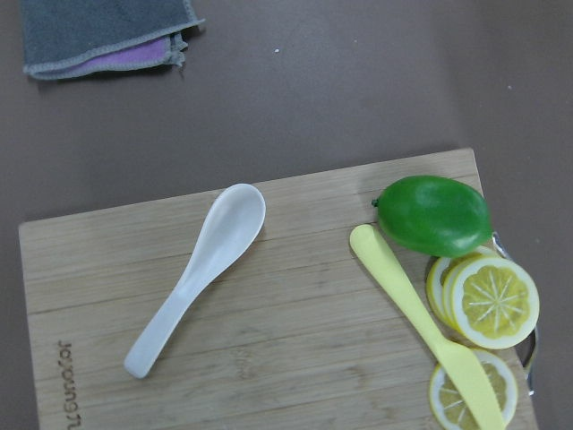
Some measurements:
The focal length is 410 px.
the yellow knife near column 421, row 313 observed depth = 27.8 cm
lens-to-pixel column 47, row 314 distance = 28.6 cm
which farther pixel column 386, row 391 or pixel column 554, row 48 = Pixel column 554, row 48
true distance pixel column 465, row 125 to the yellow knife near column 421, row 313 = 14.7 cm
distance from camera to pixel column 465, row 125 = 31.7 cm
